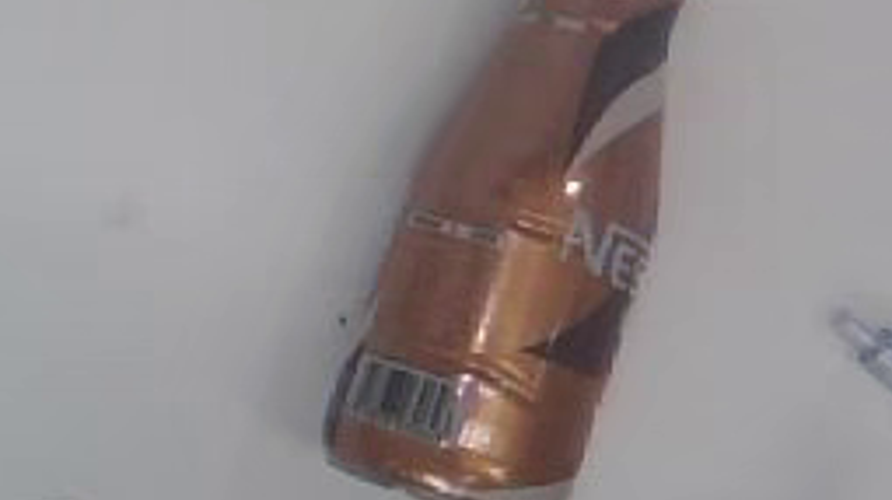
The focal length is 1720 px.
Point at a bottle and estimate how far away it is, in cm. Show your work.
Position in the image: (515, 260)
Endpoints: (446, 122), (657, 196)
Apparent size = sqrt((657 - 446)**2 + (196 - 122)**2) = 224 px
Physical size ~ 5.0 cm
Depth = focal length * physical size / apparent size = 1720 * 5.0 / 224 = 38.4 cm
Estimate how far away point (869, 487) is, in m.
0.431
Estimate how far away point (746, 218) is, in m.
0.431
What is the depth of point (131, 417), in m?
0.403
